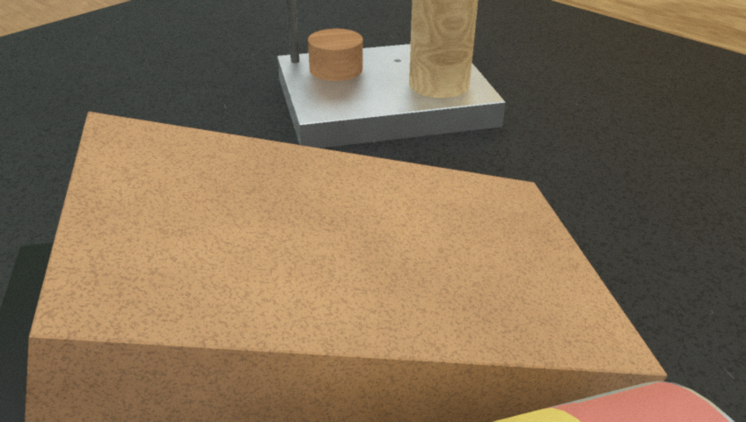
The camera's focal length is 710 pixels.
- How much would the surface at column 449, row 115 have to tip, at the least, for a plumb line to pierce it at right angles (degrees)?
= 90
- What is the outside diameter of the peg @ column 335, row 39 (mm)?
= 34
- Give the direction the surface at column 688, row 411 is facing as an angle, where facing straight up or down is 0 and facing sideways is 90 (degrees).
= 14
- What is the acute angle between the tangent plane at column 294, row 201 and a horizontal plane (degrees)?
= 16
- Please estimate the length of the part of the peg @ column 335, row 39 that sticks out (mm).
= 20
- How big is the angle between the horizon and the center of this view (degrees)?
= 36
